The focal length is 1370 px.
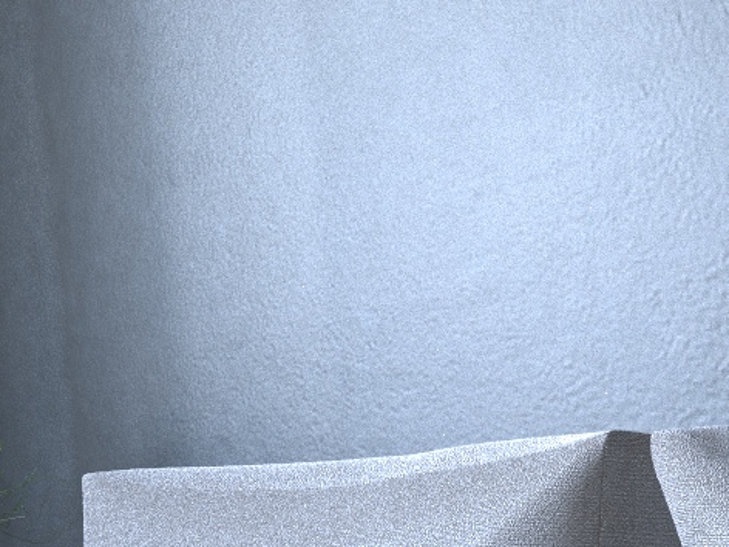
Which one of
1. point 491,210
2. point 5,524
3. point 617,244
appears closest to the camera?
point 617,244

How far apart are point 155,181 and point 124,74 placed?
0.62ft

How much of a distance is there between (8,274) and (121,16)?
0.56m

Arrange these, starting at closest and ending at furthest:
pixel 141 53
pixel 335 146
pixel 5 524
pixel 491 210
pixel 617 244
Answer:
1. pixel 617 244
2. pixel 491 210
3. pixel 335 146
4. pixel 141 53
5. pixel 5 524

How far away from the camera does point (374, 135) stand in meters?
1.79

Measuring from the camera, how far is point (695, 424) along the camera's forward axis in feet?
4.63

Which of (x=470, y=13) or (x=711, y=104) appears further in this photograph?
(x=470, y=13)

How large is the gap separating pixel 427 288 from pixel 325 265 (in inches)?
7.8

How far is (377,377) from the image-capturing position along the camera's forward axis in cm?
179

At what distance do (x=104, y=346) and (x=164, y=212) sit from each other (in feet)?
0.91

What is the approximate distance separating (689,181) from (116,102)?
1.12 metres

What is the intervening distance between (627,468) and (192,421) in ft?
3.56

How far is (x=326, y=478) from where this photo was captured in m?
1.44

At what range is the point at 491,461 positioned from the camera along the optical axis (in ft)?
4.04

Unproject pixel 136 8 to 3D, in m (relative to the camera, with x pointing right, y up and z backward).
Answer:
(-0.35, 0.41, -2.20)

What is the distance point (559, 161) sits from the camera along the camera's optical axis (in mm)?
1554

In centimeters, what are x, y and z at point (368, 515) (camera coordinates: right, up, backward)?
(0, -23, -130)

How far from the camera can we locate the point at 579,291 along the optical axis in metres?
1.53

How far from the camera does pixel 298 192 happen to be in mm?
1906

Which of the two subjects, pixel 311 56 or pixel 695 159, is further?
pixel 311 56

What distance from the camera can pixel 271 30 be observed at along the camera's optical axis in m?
1.95

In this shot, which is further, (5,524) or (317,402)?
(5,524)

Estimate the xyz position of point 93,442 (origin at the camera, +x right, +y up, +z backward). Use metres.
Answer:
(-0.45, -0.28, -2.31)
